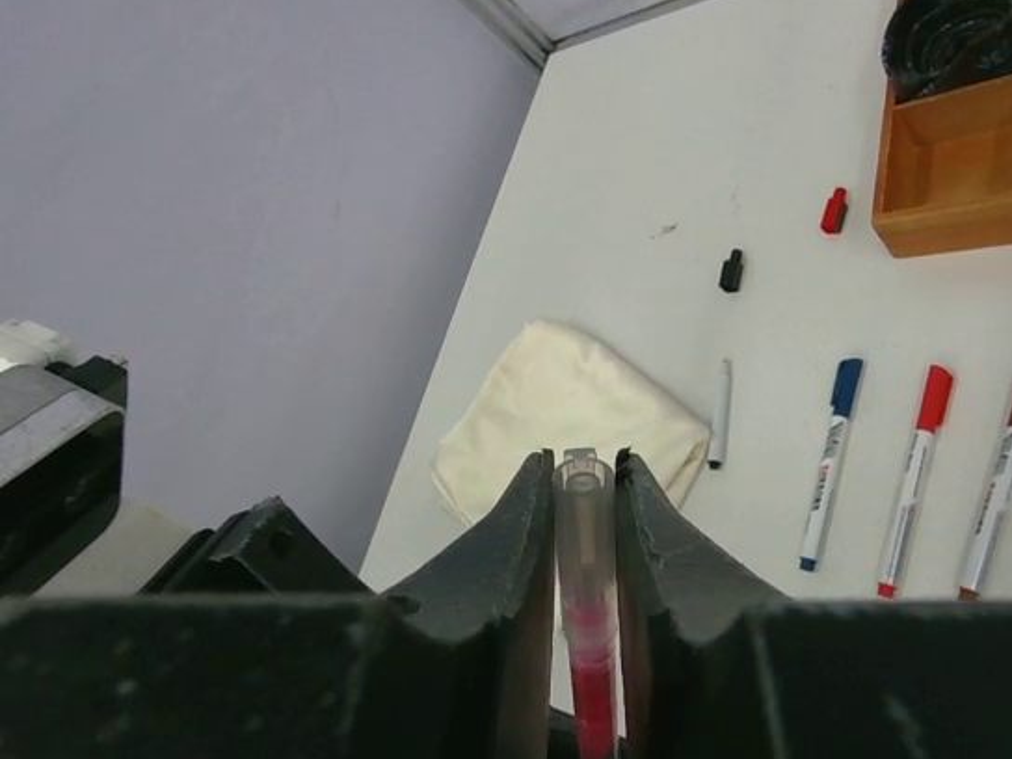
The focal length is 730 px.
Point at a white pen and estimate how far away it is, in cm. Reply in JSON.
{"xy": [845, 391], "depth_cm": 46.6}
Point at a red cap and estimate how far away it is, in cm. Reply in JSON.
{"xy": [936, 397], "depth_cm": 42.8}
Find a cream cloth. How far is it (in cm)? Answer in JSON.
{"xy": [560, 395], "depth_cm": 61.9}
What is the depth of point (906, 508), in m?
0.41
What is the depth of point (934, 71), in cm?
45.1
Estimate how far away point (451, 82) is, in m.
0.84
